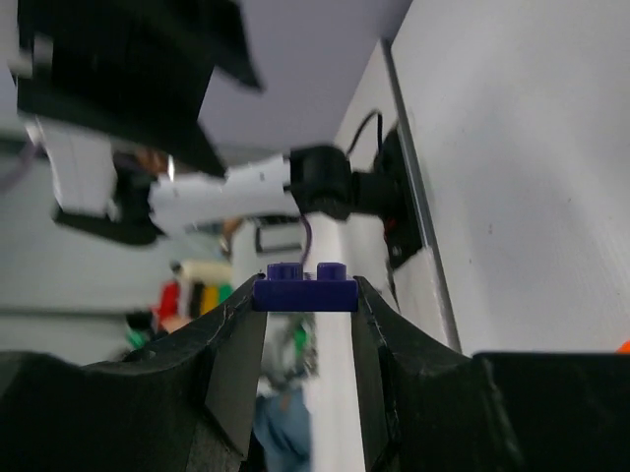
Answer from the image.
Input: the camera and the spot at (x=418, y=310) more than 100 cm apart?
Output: no
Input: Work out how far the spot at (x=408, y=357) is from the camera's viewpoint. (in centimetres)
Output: Looks like 7.1 cm.
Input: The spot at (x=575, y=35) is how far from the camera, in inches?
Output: Close to 11.1 in.
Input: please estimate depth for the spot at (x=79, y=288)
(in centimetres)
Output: Around 276.1 cm.
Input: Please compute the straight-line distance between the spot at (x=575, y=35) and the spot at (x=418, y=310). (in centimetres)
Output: I'd say 30.1 cm.
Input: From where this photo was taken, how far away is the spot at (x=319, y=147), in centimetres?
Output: It's about 48.1 cm away.
